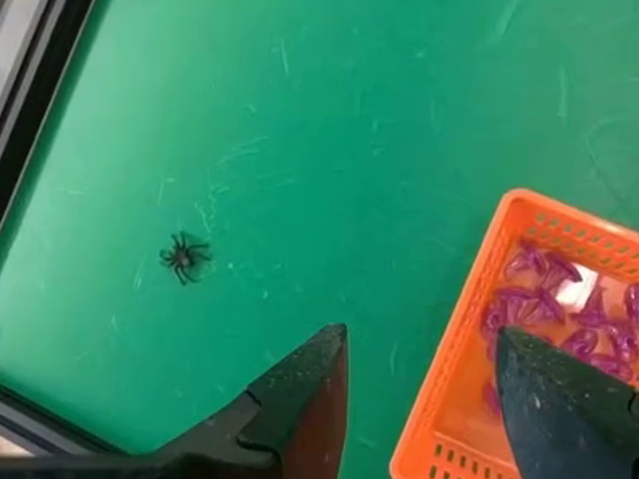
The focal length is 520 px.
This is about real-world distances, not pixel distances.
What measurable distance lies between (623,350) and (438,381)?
0.352 ft

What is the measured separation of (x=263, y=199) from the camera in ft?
1.100

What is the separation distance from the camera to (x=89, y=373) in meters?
0.359

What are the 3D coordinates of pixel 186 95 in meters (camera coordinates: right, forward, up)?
(-0.086, 0.356, 0.094)

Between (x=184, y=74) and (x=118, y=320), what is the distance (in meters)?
0.167

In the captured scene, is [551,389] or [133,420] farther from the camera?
[133,420]

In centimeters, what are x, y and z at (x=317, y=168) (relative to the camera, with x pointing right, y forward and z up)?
(-0.1, 32.8, 4.4)

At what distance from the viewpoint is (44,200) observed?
1.243 ft

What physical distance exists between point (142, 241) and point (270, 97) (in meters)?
0.125

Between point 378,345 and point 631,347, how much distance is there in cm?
14.1

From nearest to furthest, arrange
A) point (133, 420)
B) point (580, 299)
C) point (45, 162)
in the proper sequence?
point (580, 299) → point (133, 420) → point (45, 162)

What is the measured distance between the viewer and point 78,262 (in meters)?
0.368

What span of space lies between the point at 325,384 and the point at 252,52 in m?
0.307

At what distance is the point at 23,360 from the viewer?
1.224ft

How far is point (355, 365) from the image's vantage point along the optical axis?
12.23 inches

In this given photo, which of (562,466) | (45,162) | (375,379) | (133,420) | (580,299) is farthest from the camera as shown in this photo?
(45,162)

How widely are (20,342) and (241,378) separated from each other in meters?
0.162

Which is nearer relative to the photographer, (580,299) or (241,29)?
(580,299)

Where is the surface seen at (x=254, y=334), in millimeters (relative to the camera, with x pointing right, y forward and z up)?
(-40, 329, -59)

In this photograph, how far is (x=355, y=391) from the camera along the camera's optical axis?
1.015 feet

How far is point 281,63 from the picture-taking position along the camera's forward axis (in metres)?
0.340

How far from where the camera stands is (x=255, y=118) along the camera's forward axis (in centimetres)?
34.1

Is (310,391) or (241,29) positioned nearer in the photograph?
(310,391)
